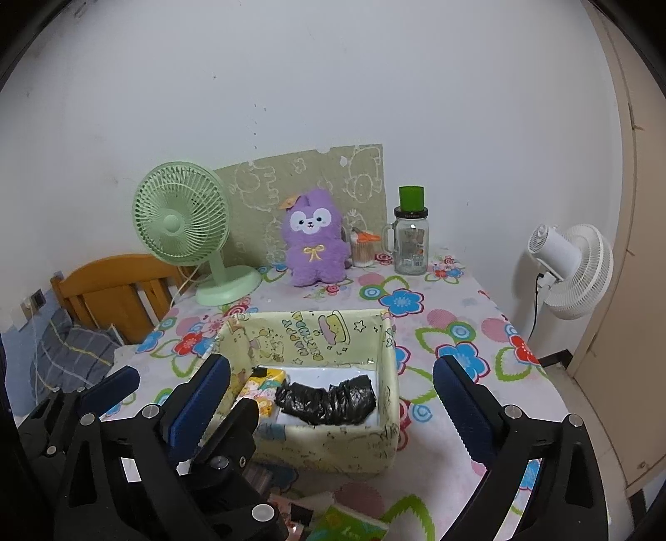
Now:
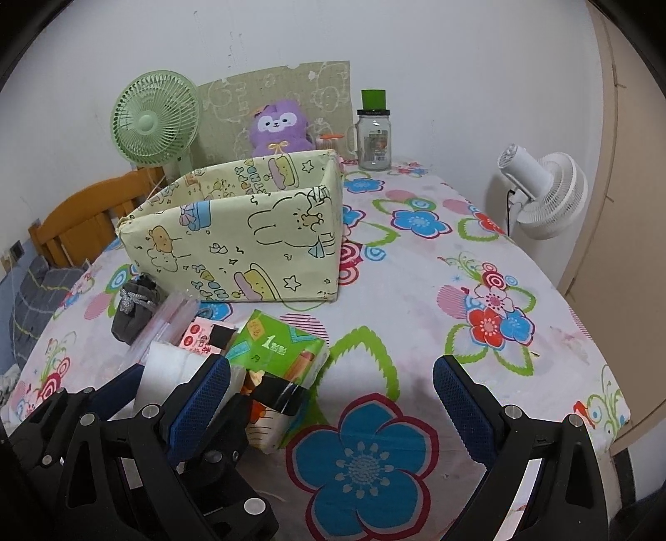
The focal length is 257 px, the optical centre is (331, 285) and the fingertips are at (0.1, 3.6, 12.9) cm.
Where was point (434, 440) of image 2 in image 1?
out of view
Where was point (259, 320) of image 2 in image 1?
[336, 515]
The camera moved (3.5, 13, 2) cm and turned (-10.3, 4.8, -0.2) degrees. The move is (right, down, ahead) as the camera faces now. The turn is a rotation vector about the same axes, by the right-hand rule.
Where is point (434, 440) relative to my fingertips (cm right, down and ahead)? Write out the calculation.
Match in image 1: out of view, so can't triangulate
Depth ≈ 11.9 cm
Right of the camera ≈ 5.9 cm
Down from the camera ≈ 8.9 cm
Offset = (right, down, depth) - fingertips = (5.9, 8.9, 11.9) - (0.1, 3.6, 12.9) = (5.8, 5.3, -1.0) cm
Between the fingers? no
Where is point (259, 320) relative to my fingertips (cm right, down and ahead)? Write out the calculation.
Match in image 1: (336, 515)
Lens distortion: too large to triangulate
Depth ≈ 14.8 cm
Right of the camera ≈ -4.3 cm
Down from the camera ≈ 2.1 cm
Offset = (right, down, depth) - fingertips = (-4.3, 2.1, 14.8) - (0.1, 3.6, 12.9) = (-4.4, -1.5, 1.9) cm
Between the fingers? no
